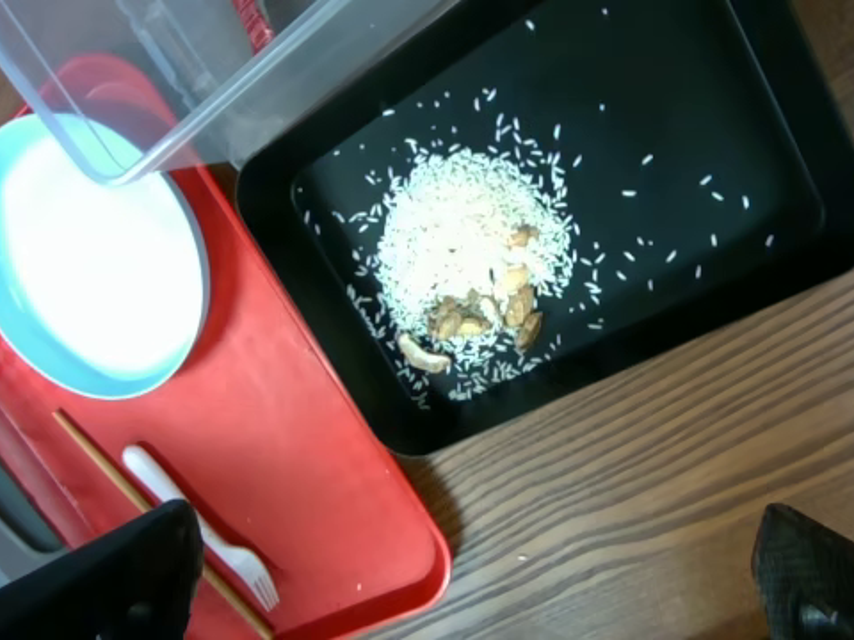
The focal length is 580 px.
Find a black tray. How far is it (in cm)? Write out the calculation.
Position in the image: (698, 68)
Edge pixels: (290, 296), (815, 65)
Size in the image = sqrt((815 - 290)**2 + (296 - 65)**2) = 574 px
True size ~ 27.7 cm
Depth = focal length * true size / size in the image = 580 * 27.7 / 574 = 28.0 cm
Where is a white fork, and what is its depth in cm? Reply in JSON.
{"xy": [242, 560], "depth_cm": 42.2}
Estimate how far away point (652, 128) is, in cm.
28.4
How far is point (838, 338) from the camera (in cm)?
29.3
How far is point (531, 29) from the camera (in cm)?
28.5
